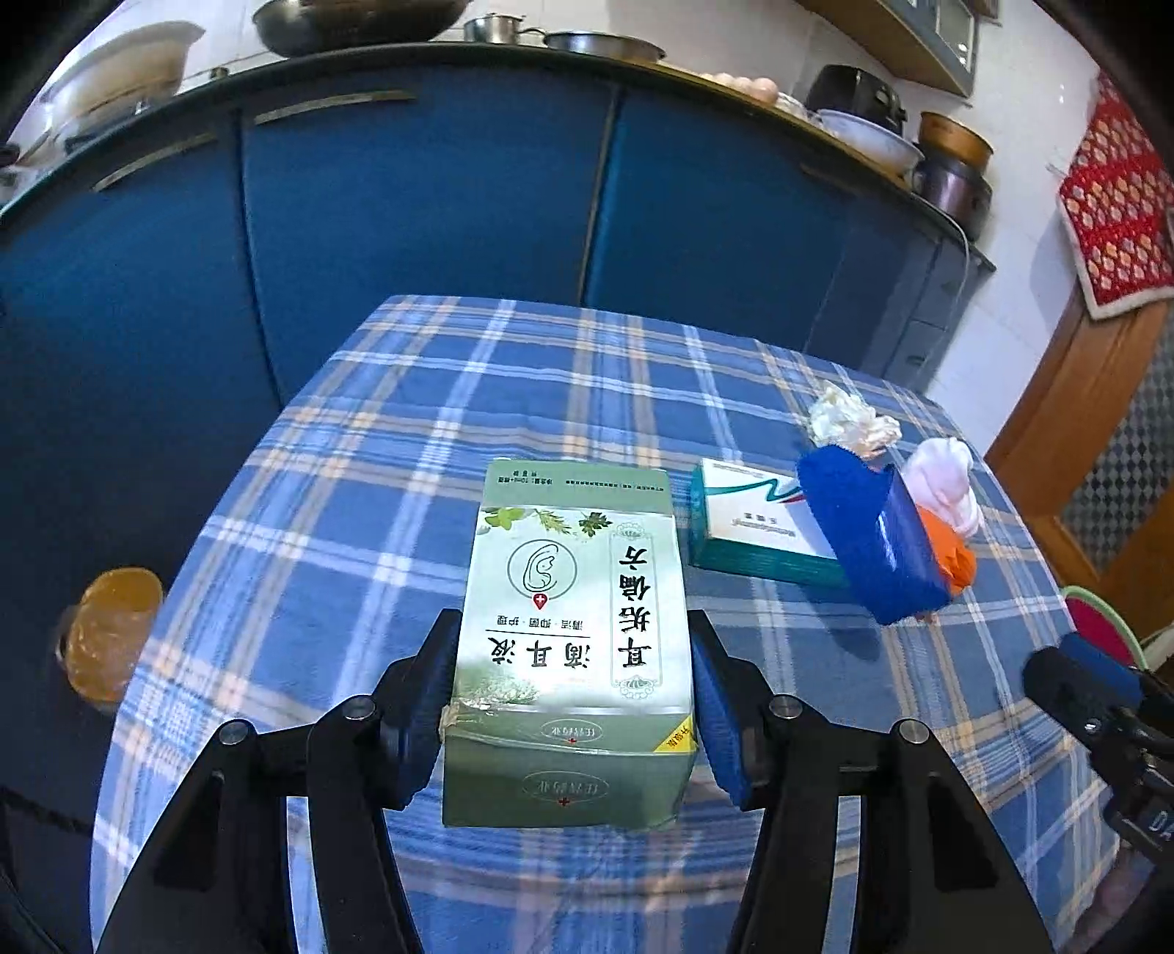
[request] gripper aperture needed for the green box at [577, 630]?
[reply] 5.5 cm
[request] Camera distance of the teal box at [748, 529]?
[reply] 17.4 cm
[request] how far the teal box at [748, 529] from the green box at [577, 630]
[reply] 10.0 cm
